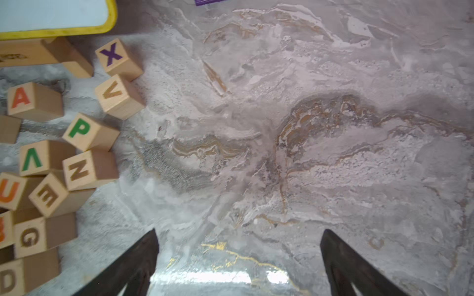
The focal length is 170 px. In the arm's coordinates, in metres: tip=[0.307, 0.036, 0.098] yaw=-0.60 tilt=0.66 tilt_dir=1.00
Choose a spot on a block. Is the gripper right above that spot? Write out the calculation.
Block: pixel (116, 59)
Spot straight below the gripper: (239, 212)
Error right in the picture ≈ -0.134 m
Error up in the picture ≈ 0.150 m
Picture right, in the arm's axes = (cos(yaw), sin(yaw)) = (cos(-0.60), sin(-0.60)) = (0.825, -0.565)
Picture up, in the arm's axes = (-sin(yaw), cos(yaw)) = (0.565, 0.825)
Move = error right * picture right + error up * picture up = -0.134 * (0.825, -0.565) + 0.150 * (0.565, 0.825) = (-0.026, 0.199) m
Goal = tip + move = (0.307, 0.036) + (-0.026, 0.199) = (0.281, 0.235) m
Length of the move = sqrt((-0.026)^2 + 0.199^2) = 0.201 m
Lined up (within 0.02 m)? 0.201 >= 0.02, so no
